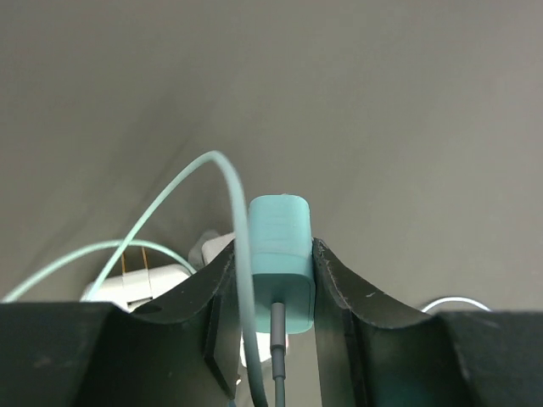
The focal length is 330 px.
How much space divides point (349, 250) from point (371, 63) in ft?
0.488

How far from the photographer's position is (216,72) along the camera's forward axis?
21.7cm

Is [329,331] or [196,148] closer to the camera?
[329,331]

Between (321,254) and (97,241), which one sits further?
(97,241)

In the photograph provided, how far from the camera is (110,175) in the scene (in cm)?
19.6

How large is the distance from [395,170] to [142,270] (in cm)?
20.6

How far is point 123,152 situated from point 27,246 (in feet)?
0.242

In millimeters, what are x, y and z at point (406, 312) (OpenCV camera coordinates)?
(28, 23, 70)

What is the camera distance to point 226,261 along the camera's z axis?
4.48 inches

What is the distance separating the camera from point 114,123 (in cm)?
19.6

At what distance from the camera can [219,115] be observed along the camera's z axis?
8.60 inches

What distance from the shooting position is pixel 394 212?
275mm

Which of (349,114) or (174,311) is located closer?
(174,311)

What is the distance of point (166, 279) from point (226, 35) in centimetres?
16.0

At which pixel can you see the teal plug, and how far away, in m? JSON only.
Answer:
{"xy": [280, 226], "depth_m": 0.132}

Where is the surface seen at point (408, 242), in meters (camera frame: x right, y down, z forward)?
(0.113, 0.032, 0.282)

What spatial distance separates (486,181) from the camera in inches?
12.34

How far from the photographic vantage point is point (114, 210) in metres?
0.198
